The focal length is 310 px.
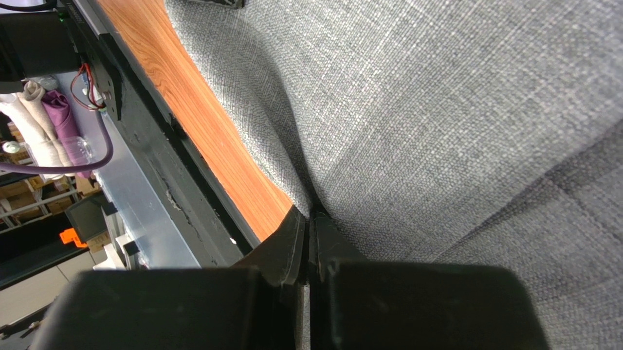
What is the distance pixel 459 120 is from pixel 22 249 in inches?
178.58

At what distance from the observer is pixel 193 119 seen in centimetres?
23.0

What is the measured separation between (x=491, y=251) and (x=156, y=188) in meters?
0.357

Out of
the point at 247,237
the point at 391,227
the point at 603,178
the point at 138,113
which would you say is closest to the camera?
the point at 603,178

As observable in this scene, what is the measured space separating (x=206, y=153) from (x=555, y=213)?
213mm

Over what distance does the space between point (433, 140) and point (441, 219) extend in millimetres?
25

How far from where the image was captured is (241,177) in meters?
0.209

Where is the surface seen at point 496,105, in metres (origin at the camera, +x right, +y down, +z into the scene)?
(0.046, -0.017, 0.075)

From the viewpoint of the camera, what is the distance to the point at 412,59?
0.087 m

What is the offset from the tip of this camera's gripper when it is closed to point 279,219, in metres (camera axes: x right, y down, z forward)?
(-0.017, 0.011, 0.044)

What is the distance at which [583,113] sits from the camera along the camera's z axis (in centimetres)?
6.4

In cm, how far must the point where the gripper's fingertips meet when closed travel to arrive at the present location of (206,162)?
14.0

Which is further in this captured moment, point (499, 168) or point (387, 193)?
point (387, 193)

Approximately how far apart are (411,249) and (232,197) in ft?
0.500

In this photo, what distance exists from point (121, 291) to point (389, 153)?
0.278ft

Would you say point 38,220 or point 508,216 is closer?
point 508,216

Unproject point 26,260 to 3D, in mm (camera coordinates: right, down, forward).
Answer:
(-2962, 912, 3273)

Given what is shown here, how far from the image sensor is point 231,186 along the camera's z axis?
22.5cm

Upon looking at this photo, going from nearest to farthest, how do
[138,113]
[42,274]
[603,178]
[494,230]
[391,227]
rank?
[603,178] < [494,230] < [391,227] < [138,113] < [42,274]

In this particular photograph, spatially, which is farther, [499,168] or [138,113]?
[138,113]

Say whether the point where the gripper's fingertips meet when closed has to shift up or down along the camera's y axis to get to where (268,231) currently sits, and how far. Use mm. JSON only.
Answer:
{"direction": "down", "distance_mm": 21}

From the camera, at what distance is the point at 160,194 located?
1.187 ft

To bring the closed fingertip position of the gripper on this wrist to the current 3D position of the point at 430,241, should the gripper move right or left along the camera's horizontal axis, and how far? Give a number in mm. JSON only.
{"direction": "right", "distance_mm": 40}

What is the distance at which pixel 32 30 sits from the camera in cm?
31.7

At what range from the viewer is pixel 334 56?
106 millimetres

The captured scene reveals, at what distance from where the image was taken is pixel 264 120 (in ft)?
0.422

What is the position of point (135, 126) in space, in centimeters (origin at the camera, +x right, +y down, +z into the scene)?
(-18.6, -5.1, 33.7)
